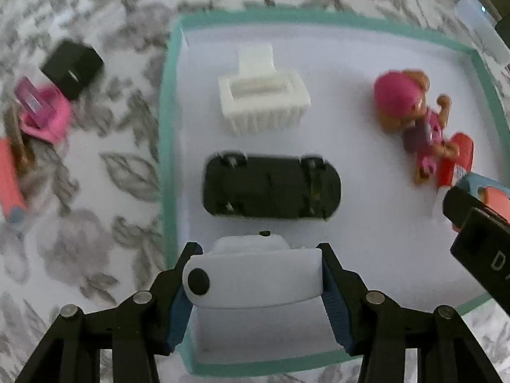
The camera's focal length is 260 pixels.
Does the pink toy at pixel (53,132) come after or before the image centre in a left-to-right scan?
before
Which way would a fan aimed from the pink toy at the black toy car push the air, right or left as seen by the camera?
right
